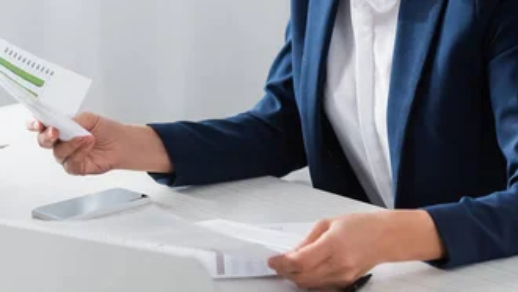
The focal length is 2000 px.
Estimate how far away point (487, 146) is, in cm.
228.8
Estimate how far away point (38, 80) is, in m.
2.137
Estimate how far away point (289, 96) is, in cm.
252.1
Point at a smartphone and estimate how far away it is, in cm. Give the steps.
Position in the image: (91, 204)
Edges: (32, 215), (148, 197)
Span in pixels = sqrt((148 - 32)^2 + (215 - 197)^2) = 117 px
True span ≈ 13.4 cm
Distance from the camera = focal length * true span / span in pixels = 2000 * 13.4 / 117 = 229.1 cm
